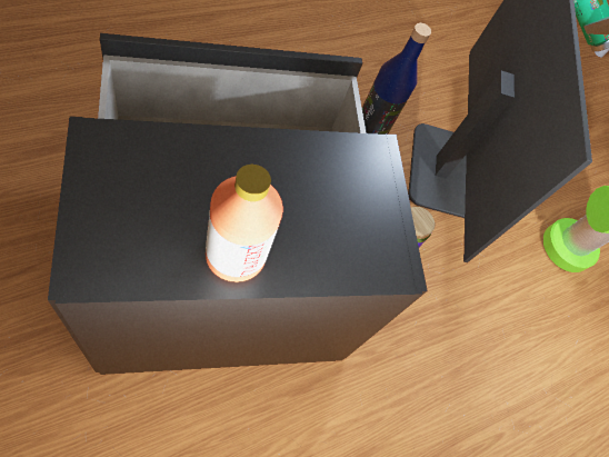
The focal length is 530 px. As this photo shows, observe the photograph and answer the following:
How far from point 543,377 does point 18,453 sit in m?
0.895

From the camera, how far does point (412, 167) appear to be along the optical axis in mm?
1138

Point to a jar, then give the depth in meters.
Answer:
(593,12), 1.061 meters

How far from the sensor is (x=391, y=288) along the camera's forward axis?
61.4cm

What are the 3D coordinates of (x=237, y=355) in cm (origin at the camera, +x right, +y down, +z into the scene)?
(-10.2, 19.3, 80.8)

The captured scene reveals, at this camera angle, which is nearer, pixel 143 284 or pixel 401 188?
pixel 143 284

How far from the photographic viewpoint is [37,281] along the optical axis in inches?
34.59

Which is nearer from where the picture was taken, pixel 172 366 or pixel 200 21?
pixel 172 366

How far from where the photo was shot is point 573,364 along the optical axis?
1018 mm

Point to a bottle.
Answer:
(393, 85)

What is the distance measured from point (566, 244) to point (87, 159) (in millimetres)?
941

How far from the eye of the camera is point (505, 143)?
2.957 ft

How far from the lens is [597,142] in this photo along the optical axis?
131.1 centimetres

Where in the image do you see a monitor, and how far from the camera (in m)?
[512, 117], 0.897 m

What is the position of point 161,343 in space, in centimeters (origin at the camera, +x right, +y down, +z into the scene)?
(-18.8, 15.1, 70.1)

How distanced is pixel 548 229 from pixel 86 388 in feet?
3.118

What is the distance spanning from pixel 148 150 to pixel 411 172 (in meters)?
0.654

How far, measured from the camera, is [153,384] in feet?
2.773

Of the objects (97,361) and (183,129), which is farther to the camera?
(97,361)

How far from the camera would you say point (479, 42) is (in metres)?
1.153
